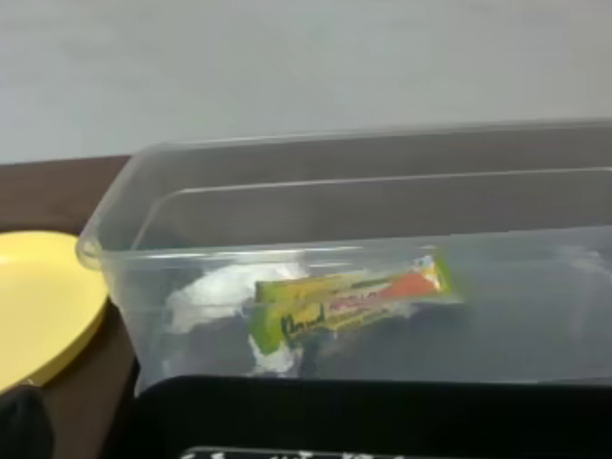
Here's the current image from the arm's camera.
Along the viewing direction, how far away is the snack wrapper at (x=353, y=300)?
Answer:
0.296 m, roughly.
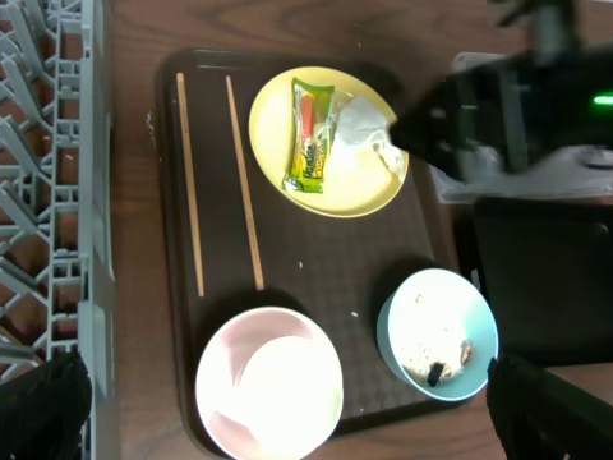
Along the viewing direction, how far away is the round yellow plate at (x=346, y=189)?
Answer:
0.456 m, roughly.
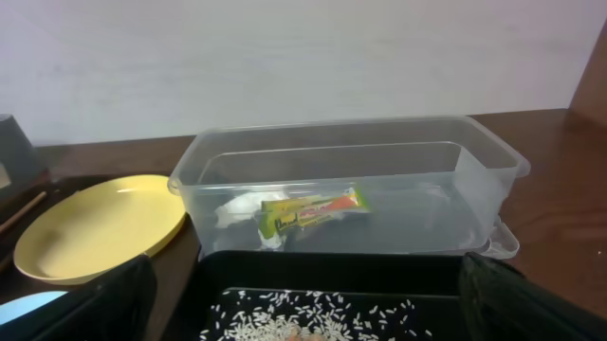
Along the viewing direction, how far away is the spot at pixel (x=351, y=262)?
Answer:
0.263 m, roughly.
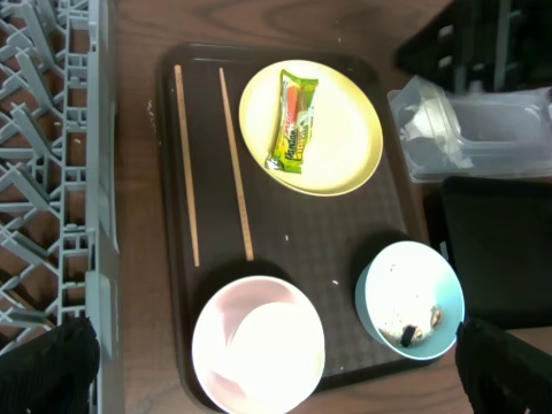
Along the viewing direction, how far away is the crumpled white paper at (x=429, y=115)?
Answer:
0.444 m, roughly.
